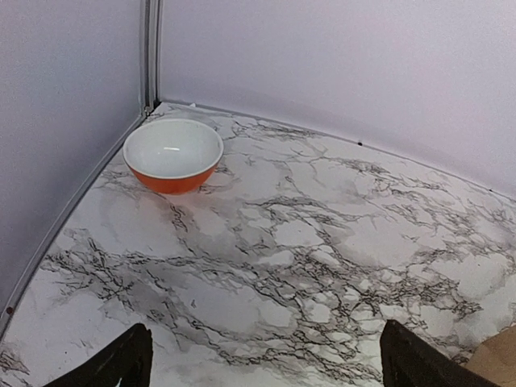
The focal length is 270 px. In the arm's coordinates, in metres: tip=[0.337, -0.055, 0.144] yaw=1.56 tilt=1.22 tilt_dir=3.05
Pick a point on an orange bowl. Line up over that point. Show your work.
Orange bowl: at (172, 155)
Spot straight below the gripper: (233, 379)
Gap right in the picture ≈ -0.097 m
Gap up in the picture ≈ 0.249 m
Picture right, in the arm's axes = (cos(yaw), sin(yaw)) = (cos(1.56), sin(1.56)) = (0.011, 1.000)
Picture up, in the arm's axes = (-sin(yaw), cos(yaw)) = (-1.000, 0.011)
Move = gap right · picture right + gap up · picture up = -0.097 · (0.011, 1.000) + 0.249 · (-1.000, 0.011) = (-0.250, -0.094) m
Target = tip + move = (0.337, -0.055) + (-0.250, -0.094) = (0.087, -0.149) m
Distance to move = √((-0.250)² + (-0.094)²) = 0.267 m
Lined up before the move (within 0.02 m)? 0.267 ≥ 0.02, so no
